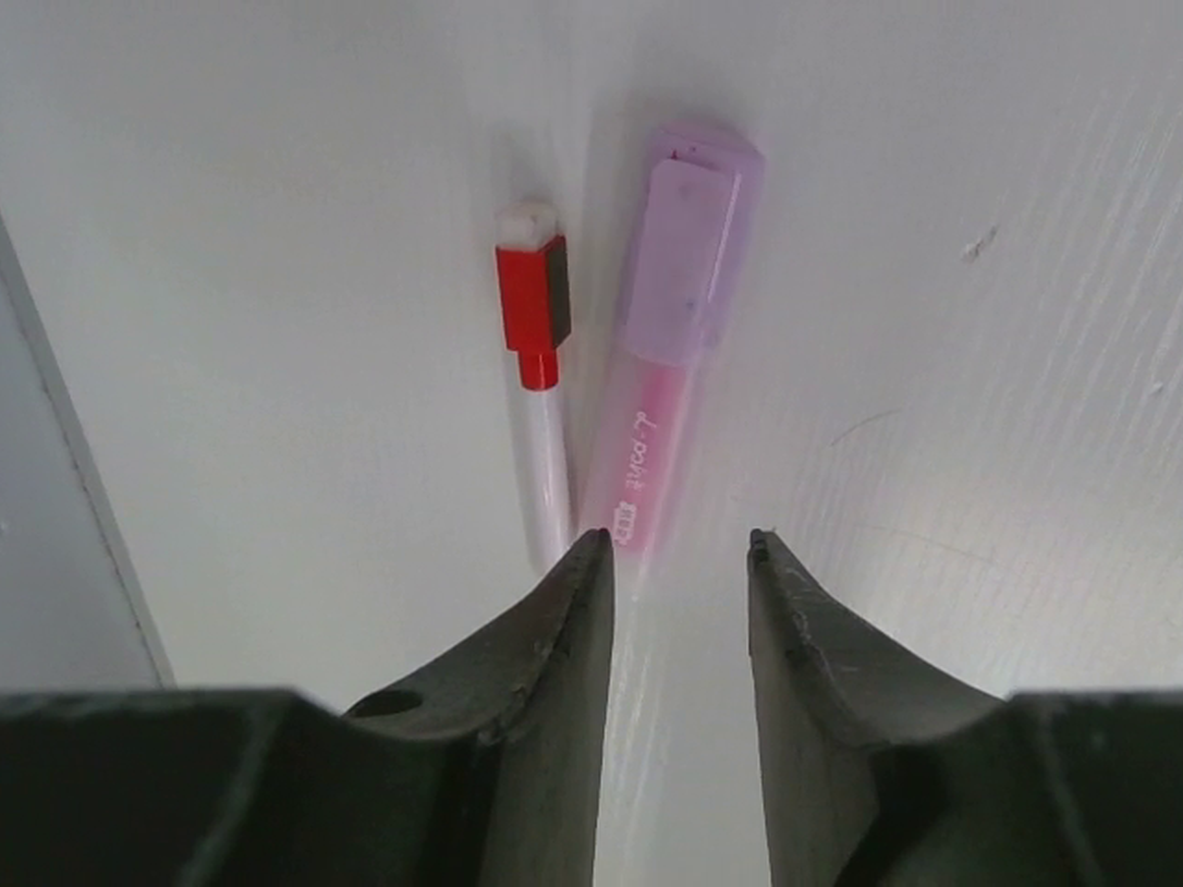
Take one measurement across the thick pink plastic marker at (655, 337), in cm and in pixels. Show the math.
Physical size: about 2.2 cm
Edge pixels: (616, 330), (710, 348)
Size in the image = sqrt((710 - 616)^2 + (348 - 330)^2) = 96 px
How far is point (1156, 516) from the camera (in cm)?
17.6
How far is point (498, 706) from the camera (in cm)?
6.9
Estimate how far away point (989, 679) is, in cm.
21.2
